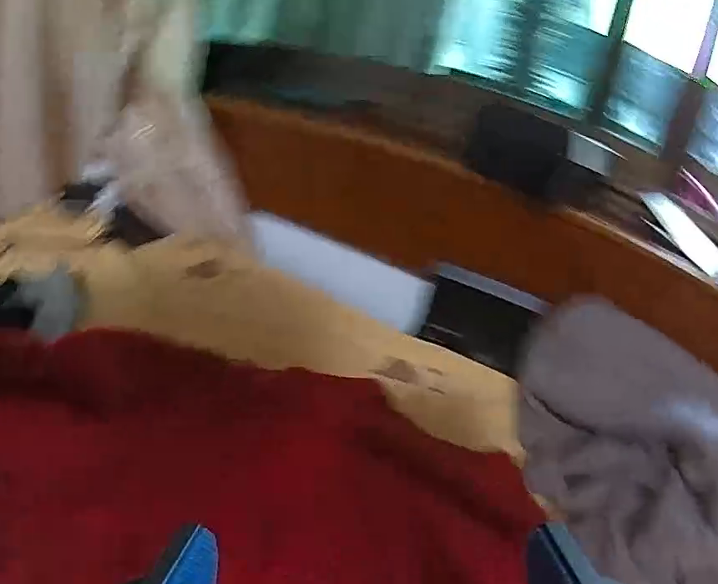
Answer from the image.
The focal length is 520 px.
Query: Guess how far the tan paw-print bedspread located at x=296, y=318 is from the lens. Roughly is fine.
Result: 41 centimeters
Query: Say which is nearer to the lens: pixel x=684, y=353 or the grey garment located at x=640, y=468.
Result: The grey garment located at x=640, y=468
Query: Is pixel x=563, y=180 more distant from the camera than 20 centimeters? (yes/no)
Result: Yes
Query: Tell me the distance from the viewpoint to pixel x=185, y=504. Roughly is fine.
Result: 22 centimeters
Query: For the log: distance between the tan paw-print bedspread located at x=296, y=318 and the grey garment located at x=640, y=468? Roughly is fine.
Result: 27 centimeters
